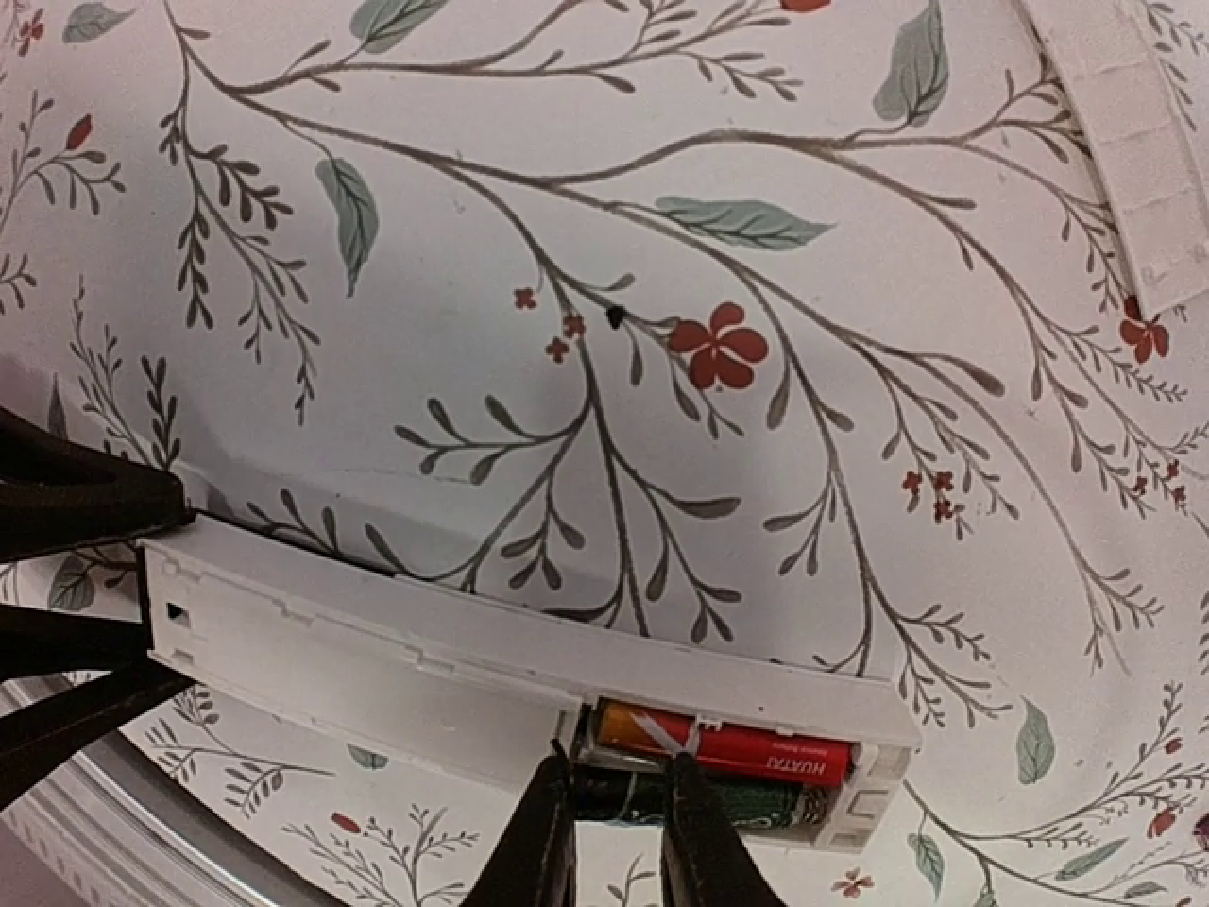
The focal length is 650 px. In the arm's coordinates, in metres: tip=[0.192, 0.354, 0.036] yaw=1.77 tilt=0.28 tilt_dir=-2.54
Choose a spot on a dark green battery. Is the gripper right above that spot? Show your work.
Dark green battery: pixel (628, 798)
Going straight down, the gripper lands at: (631, 690)
Error right in the picture ~ 0.003 m
Error up in the picture ~ 0.005 m, ignoring height (the point only appears below the landing spot because of the viewpoint)
Picture right, in the arm's axes = (cos(yaw), sin(yaw)) = (cos(1.77), sin(1.77)) = (-0.198, 0.980)
Picture up, in the arm's axes = (-sin(yaw), cos(yaw)) = (-0.980, -0.198)
Move = error right * picture right + error up * picture up = 0.003 * (-0.198, 0.980) + 0.005 * (-0.980, -0.198) = (-0.005, 0.002) m
Goal = tip + move = (0.192, 0.354) + (-0.005, 0.002) = (0.187, 0.356) m
Length of the move = sqrt((-0.005)**2 + 0.002**2) = 0.005 m
Lined up (within 0.02 m)? 0.005 < 0.02, so yes
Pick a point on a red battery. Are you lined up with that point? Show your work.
Red battery: pixel (741, 751)
Going straight down, the gripper lands at: (631, 690)
Error right in the picture ~ 0.021 m
Error up in the picture ~ 0.002 m
Picture right, in the arm's axes = (cos(yaw), sin(yaw)) = (cos(1.77), sin(1.77)) = (-0.198, 0.980)
Picture up, in the arm's axes = (-sin(yaw), cos(yaw)) = (-0.980, -0.198)
Move = error right * picture right + error up * picture up = 0.021 * (-0.198, 0.980) + 0.002 * (-0.980, -0.198) = (-0.006, 0.020) m
Goal = tip + move = (0.192, 0.354) + (-0.006, 0.020) = (0.186, 0.374) m
Length of the move = sqrt((-0.006)**2 + 0.020**2) = 0.021 m
Lined up (within 0.02 m)? 0.021 >= 0.02, so no
